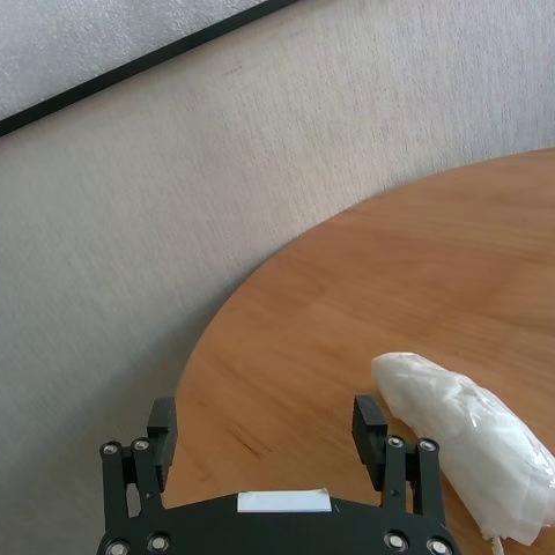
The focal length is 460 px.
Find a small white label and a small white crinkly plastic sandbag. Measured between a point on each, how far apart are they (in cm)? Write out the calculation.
Small white label: at (250, 502), depth ≈ 10.8 cm
Small white crinkly plastic sandbag: at (515, 488), depth ≈ 20.1 cm
Difference across the image ≈ 12.8 cm
Depth difference = 20.1 − 10.8 = 9.3 cm
Total distance = √(difference across the image² + depth difference²) = √(12.8² + 9.3²) = 15.8 cm
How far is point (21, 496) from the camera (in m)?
0.560
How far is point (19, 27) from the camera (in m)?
0.371
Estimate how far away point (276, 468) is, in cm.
30.1
